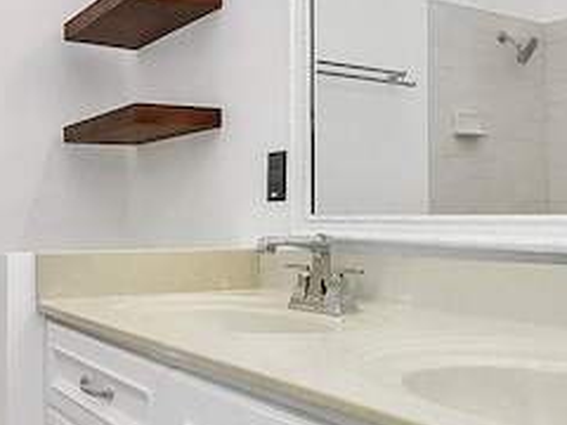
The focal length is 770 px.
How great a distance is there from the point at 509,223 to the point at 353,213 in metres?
0.40

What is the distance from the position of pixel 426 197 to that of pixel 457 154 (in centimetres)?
10

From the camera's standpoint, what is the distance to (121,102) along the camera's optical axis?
2.41m

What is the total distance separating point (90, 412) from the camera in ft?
3.92

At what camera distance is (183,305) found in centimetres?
142

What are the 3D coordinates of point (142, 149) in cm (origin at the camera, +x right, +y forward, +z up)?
(-43, 233, 19)

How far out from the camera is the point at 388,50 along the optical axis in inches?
59.6

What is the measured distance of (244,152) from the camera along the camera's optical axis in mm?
1872

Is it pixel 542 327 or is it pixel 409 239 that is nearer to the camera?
pixel 542 327

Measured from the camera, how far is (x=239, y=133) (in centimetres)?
189

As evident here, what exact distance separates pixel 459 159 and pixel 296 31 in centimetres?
53

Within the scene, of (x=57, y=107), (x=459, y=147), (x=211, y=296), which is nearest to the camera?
(x=459, y=147)

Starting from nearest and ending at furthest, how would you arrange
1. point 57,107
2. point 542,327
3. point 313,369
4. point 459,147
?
point 313,369 → point 542,327 → point 459,147 → point 57,107

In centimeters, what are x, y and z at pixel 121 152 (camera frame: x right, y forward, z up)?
(-52, 240, 19)

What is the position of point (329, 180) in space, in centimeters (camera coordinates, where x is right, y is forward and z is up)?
(9, 163, 7)

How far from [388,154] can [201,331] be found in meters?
0.60

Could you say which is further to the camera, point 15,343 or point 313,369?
point 15,343

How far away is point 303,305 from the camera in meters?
1.45

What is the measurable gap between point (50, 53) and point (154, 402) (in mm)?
1546

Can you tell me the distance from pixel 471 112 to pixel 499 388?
1.80ft

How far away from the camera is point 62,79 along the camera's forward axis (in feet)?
7.51

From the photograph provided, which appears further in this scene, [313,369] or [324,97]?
[324,97]

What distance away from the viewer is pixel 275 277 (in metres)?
1.72
